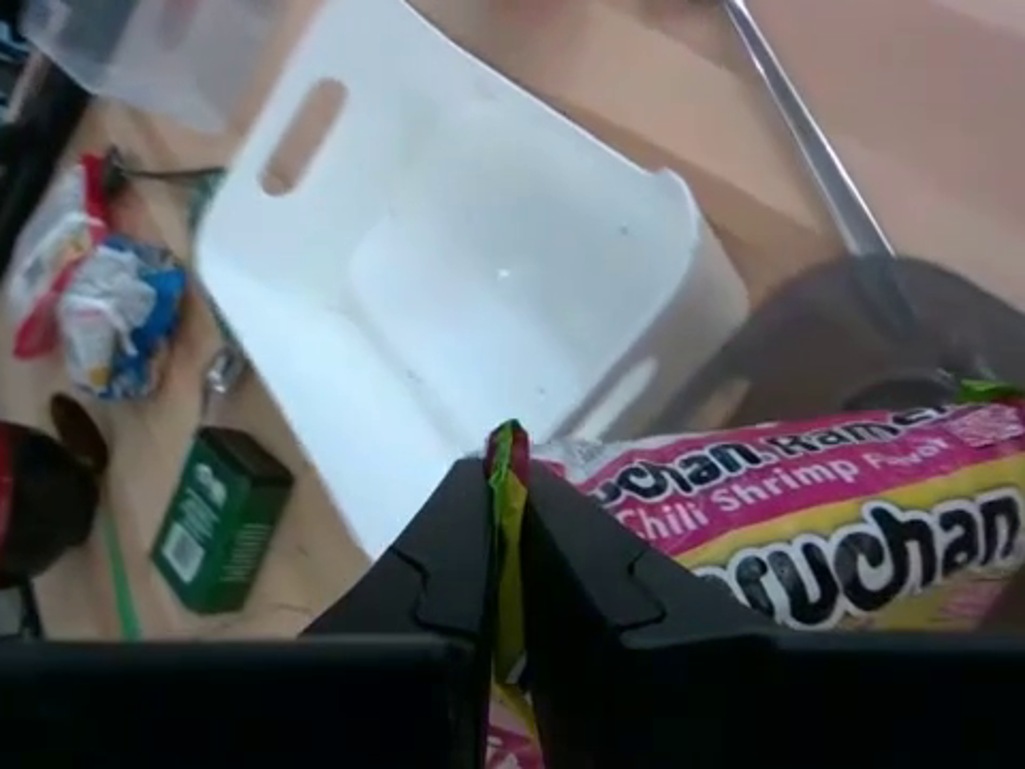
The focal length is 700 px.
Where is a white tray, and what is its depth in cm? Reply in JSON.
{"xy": [479, 280], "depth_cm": 30.2}
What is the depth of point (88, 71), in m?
0.42
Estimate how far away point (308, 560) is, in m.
0.35
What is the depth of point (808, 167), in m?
0.23
